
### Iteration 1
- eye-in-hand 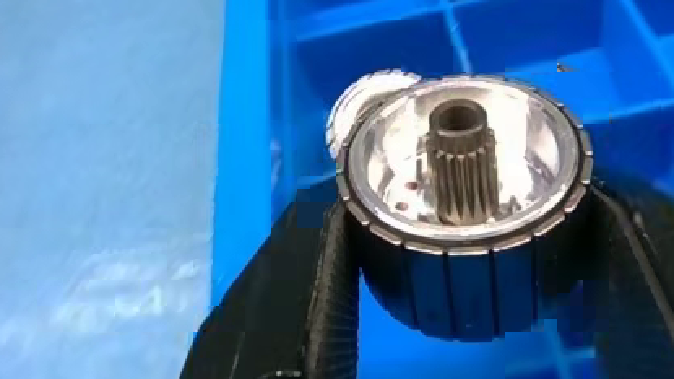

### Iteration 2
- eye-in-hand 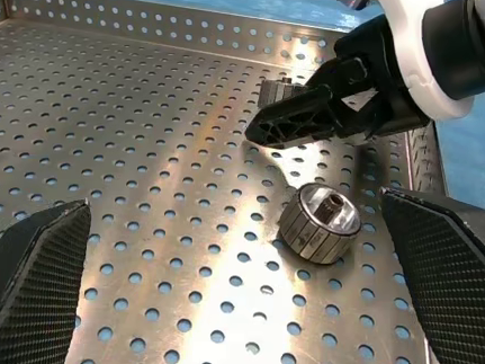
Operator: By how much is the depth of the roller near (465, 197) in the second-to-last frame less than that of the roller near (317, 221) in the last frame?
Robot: 12.2 centimetres
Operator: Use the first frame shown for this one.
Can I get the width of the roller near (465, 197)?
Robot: 3.3 centimetres
